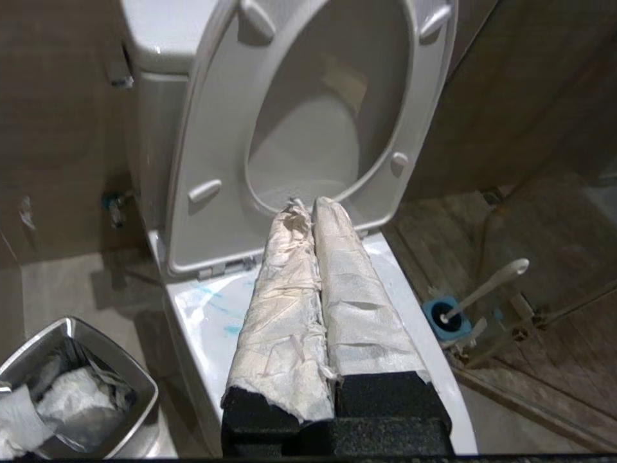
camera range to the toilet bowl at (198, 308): 0.602 m
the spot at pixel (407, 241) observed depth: 1.362 m
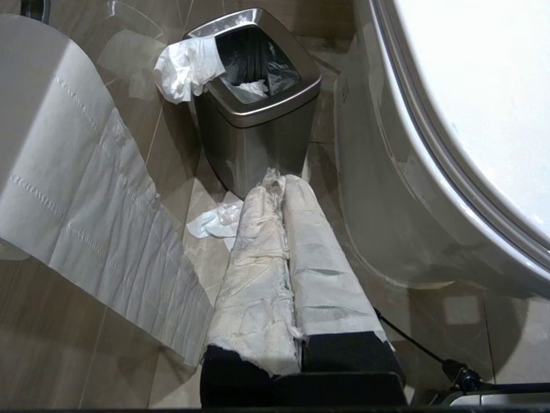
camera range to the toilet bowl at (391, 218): 0.614 m
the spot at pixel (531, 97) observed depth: 0.376 m
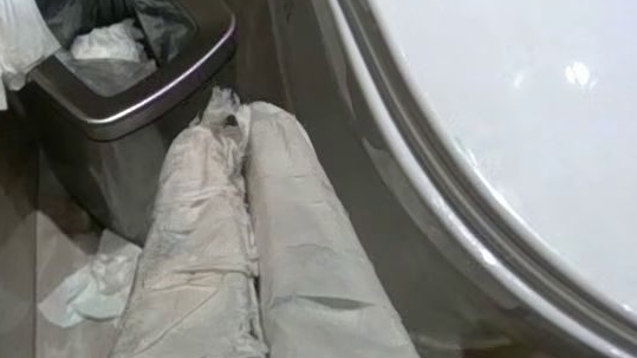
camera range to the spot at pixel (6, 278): 0.736 m
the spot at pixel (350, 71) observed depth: 0.527 m
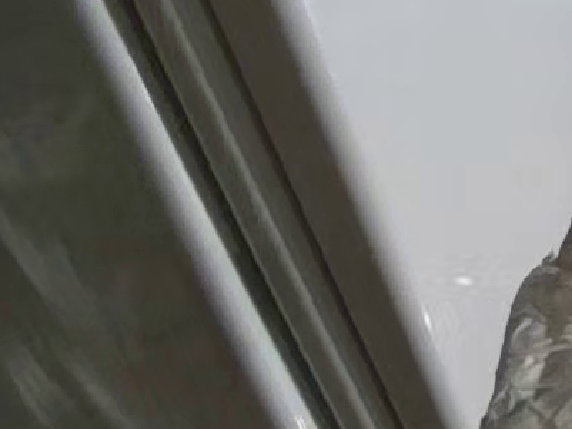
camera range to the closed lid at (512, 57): 0.236 m
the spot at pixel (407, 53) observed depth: 0.203 m
